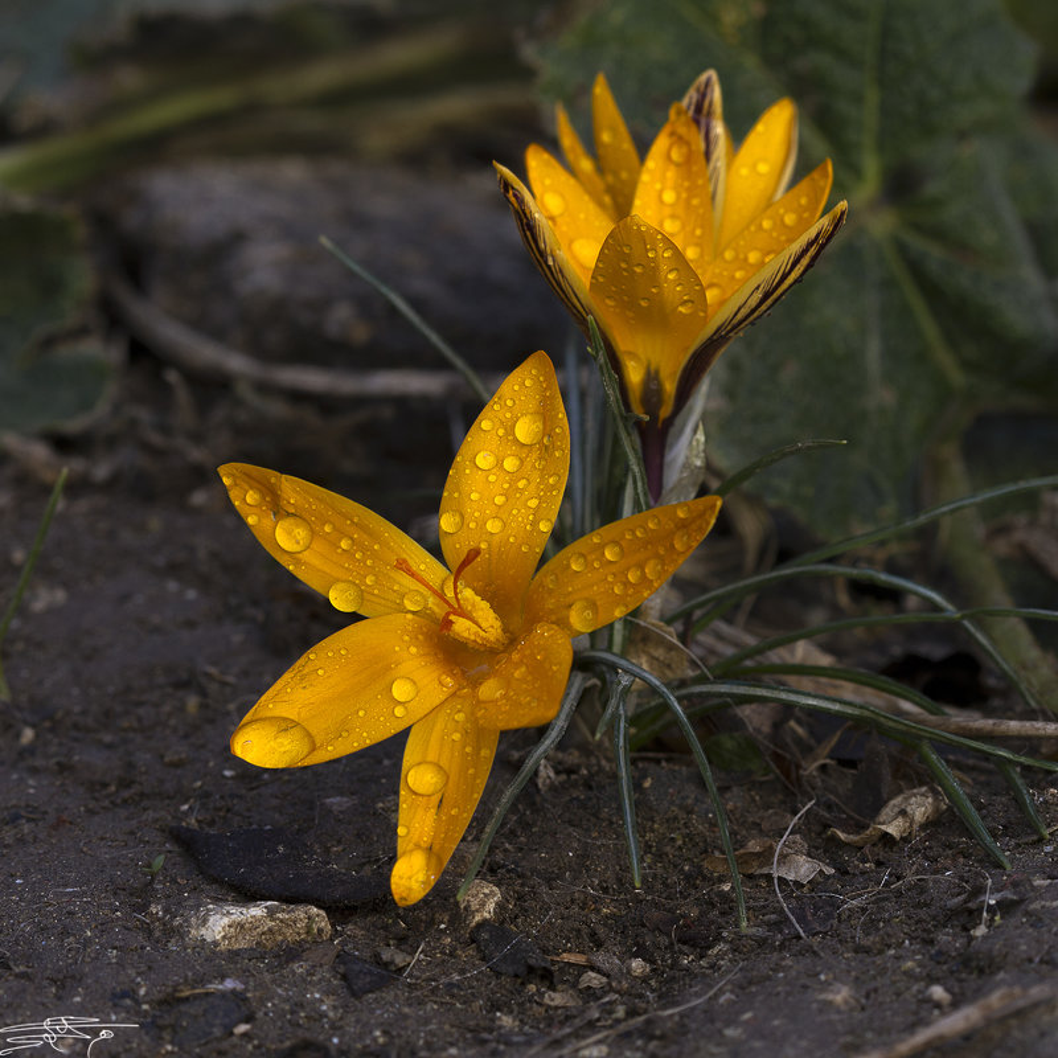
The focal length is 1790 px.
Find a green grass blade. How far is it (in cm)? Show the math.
Pixel: (696, 754)
Opposite edges: (606, 651), (746, 926)
Span in pixels = √((746 − 606)² + (926 − 651)²) = 309 px
Actual span ≈ 3.4 cm
Depth = focal length × actual span / span in pixels = 1790 × 3.4 / 309 = 19.7 cm
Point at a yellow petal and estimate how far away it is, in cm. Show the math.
Pixel: (508, 488)
Opposite edges: (484, 599), (537, 353)
Span in pixels = √((537 − 484)² + (599 − 353)²) = 252 px
Actual span ≈ 2.7 cm
Depth = focal length × actual span / span in pixels = 1790 × 2.7 / 252 = 19.2 cm
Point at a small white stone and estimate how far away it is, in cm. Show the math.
Pixel: (258, 925)
Opposite edges: (188, 925), (329, 923)
Span in pixels = √((329 − 188)² + (925 − 923)²) = 141 px
Actual span ≈ 1.5 cm
Depth = focal length × actual span / span in pixels = 1790 × 1.5 / 141 = 19.0 cm
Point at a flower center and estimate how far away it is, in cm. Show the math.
Pixel: (463, 607)
Opposite edges: (402, 558), (500, 648)
Span in pixels = √((500 − 402)² + (648 − 558)²) = 133 px
Actual span ≈ 1.4 cm
Depth = focal length × actual span / span in pixels = 1790 × 1.4 / 133 = 18.8 cm
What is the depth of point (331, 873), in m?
0.201
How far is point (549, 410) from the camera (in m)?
0.194
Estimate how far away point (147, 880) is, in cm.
20.1
